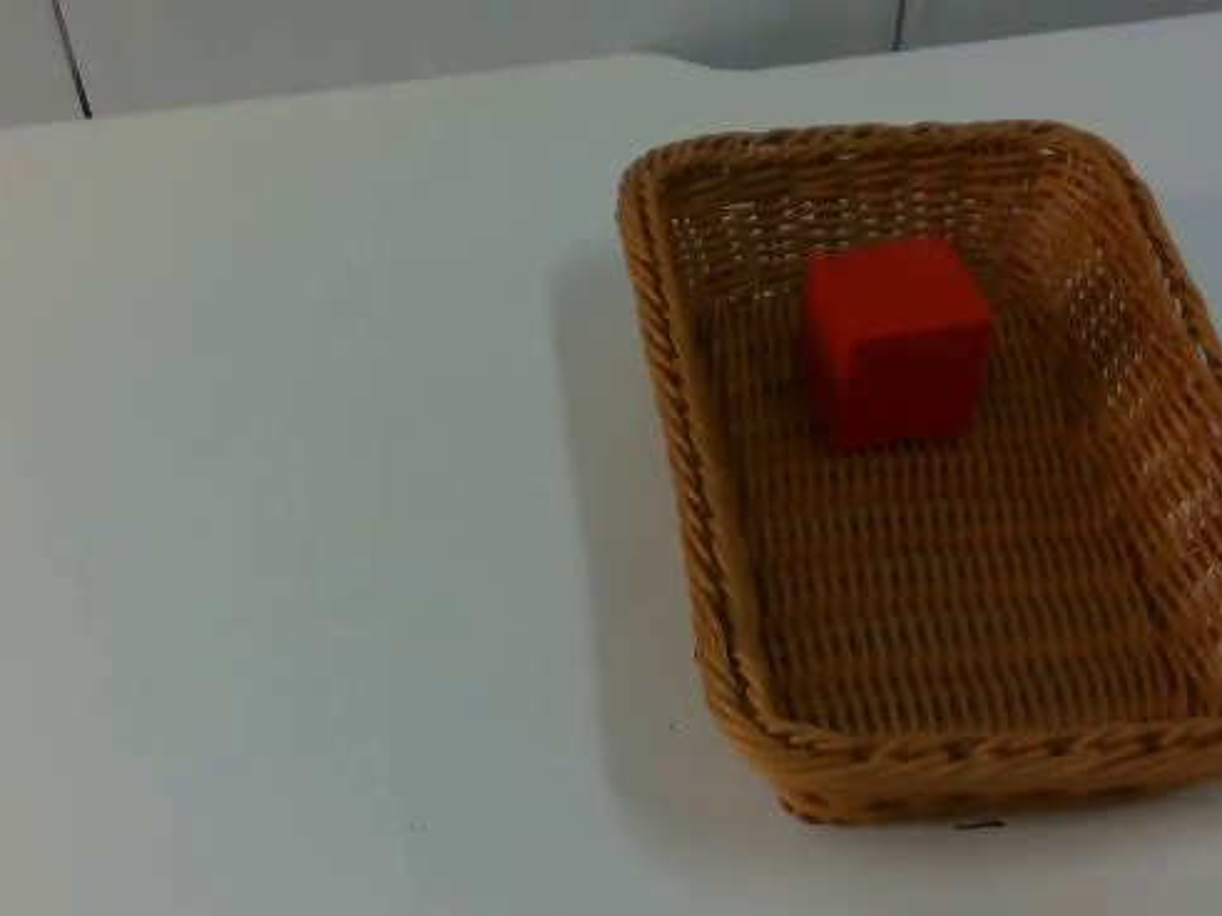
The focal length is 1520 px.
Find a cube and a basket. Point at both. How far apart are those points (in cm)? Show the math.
Cube: pixel (902, 339), depth ≈ 49.4 cm
Basket: pixel (690, 499), depth ≈ 45.2 cm
Offset in the image plane ≈ 9.1 cm
Depth offset = 49.4 - 45.2 = 4.2 cm
Distance = sqrt(offset in the image plane^2 + depth offset^2) = sqrt(9.1^2 + 4.2^2) = 10.0 cm
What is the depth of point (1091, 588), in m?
0.490
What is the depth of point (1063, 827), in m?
0.450
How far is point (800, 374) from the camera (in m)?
0.553
